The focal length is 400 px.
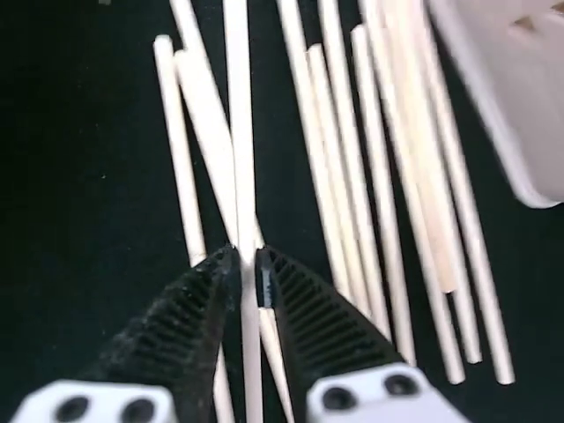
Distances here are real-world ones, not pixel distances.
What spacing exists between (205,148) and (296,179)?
0.121 ft

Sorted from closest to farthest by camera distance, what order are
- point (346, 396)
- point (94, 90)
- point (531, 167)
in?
1. point (346, 396)
2. point (94, 90)
3. point (531, 167)

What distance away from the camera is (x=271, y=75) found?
15.0 cm

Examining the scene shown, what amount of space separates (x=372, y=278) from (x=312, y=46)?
9.6 cm

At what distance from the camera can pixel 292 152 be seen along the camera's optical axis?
0.509ft

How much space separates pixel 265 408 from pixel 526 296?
13.0cm

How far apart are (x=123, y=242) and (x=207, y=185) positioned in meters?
0.036

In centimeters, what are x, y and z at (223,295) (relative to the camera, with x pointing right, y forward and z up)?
(-1.5, 11.3, -2.5)

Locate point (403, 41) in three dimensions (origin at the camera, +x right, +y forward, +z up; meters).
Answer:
(0.049, 0.157, 0.064)

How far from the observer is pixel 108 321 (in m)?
0.146

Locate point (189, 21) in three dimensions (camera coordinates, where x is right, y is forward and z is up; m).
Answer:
(-0.031, 0.141, 0.065)

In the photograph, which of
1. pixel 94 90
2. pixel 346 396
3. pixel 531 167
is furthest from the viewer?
pixel 531 167

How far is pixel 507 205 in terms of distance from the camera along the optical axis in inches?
7.09

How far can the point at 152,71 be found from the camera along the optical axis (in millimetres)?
141

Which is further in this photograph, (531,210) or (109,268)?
(531,210)

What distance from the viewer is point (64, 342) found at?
144 mm

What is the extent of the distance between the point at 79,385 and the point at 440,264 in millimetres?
145

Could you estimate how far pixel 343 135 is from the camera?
0.518 feet

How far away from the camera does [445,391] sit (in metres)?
0.182

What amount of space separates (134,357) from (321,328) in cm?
4.2

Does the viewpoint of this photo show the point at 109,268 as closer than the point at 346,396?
No

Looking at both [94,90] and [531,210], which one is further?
[531,210]

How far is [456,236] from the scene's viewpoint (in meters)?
0.173
